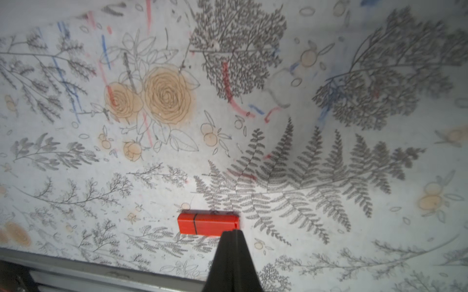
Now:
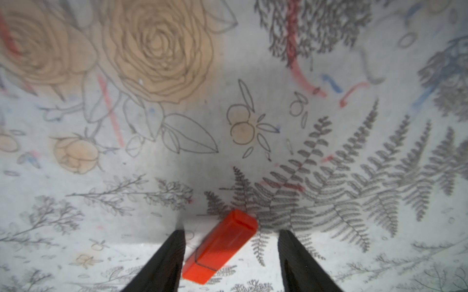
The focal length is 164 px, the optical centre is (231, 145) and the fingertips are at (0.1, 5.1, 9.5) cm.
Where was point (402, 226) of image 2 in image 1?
[353, 221]
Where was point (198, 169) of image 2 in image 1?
[189, 161]
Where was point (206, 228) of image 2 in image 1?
[196, 202]
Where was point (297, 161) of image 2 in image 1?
[247, 158]
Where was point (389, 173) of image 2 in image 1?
[320, 170]
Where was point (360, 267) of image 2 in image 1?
[328, 260]
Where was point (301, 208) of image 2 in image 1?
[258, 193]
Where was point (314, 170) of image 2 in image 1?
[260, 164]
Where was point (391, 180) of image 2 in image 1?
[324, 175]
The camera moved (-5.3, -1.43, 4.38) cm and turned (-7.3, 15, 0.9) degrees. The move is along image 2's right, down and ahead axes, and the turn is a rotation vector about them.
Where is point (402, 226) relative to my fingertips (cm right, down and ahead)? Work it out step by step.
Match in image 1: (353, 221)
Lens distortion: small
Corrected for the turn = (353, 221) rotated by (7.3, -15, -0.9) degrees = (293, 187)
Disparity in x = 293 − 402 = -109 px
Pixels from centre = 293 − 231 = 62 px
Depth = (focal length × move right − pixels from centre × move ahead) ÷ disparity = (164 × (-5.3) − 62 × 4.38) ÷ (-109) = (-869.2 − 271.56) ÷ (-109) = -1140.76 ÷ (-109) = 10.5 cm
Right of the camera ≈ 10.9 cm
Down from the camera ≈ 4.9 cm
From the fingertips = (right, down, depth) − fingertips = (10.9, 4.9, 10.5) − (0.1, 5.1, 9.5) = (10.8, -0.2, 1.0) cm
If I closed now, would that point be between the fingertips? no
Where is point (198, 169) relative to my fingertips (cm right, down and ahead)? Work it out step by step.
Match in image 1: (189, 161)
Lens distortion: small
Corrected for the turn = (189, 161) rotated by (7.3, -15, -0.9) degrees = (139, 142)
Disparity in x = 139 − 198 = -59 px
Pixels from centre = 139 − 231 = -92 px
Depth = (focal length × move right − pixels from centre × move ahead) ÷ disparity = (164 × (-5.3) − (-92) × 4.38) ÷ (-59) = (-869.2 − (-402.96)) ÷ (-59) = -466.24 ÷ (-59) = 7.9 cm
Right of the camera = (x − centre x) × depth ÷ focal length = (198 − 231) × 7.9 ÷ 164 = -1.6 cm
Down from the camera = (y − centre y) × depth ÷ focal length = (169 − 145) × 7.9 ÷ 164 = 1.2 cm
From the fingertips = (right, down, depth) − fingertips = (-1.6, 1.2, 7.9) − (0.1, 5.1, 9.5) = (-1.7, -3.9, -1.6) cm
If I closed now, would that point be between the fingertips? no
